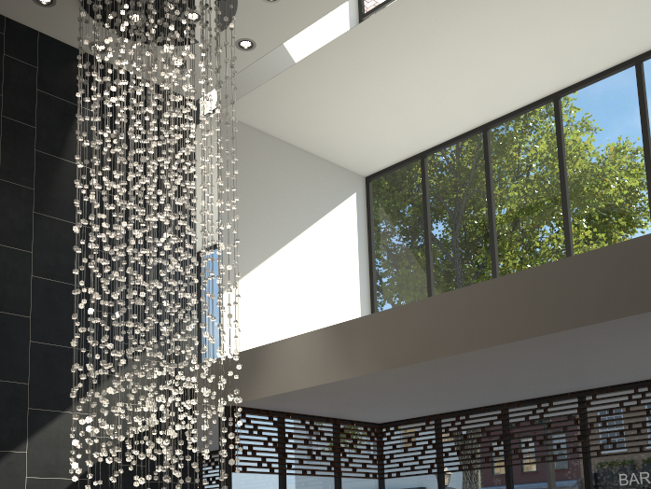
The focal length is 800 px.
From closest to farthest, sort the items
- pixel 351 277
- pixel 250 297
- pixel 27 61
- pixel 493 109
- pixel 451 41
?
pixel 27 61 < pixel 451 41 < pixel 250 297 < pixel 493 109 < pixel 351 277

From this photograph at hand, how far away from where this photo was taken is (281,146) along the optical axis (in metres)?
9.48

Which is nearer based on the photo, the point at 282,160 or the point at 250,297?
the point at 250,297

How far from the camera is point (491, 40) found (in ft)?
25.9

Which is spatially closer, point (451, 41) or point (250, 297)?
point (451, 41)

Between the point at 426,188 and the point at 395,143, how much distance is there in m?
0.63

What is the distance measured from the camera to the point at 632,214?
25.6 ft

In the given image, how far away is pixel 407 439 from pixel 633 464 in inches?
105

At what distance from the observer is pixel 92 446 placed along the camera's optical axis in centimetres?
670

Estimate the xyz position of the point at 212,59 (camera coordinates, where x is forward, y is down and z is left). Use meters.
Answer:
(8.06, -1.68, 1.06)

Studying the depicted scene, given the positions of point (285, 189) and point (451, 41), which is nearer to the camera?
point (451, 41)

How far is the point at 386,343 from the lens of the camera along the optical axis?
6483mm

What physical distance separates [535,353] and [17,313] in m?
4.14

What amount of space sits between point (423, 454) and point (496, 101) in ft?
12.6

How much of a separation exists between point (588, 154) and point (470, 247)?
61.2 inches

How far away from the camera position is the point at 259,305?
855 cm

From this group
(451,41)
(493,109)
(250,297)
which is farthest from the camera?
(493,109)

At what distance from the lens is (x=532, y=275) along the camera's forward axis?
5.69 m

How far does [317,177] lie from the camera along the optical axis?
979 centimetres

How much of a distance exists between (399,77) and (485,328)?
342cm

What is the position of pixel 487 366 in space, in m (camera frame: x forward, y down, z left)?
(6.39, 0.97, -1.30)

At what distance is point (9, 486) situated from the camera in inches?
240

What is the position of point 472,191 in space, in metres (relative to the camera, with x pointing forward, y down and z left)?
(9.23, -0.56, -1.64)
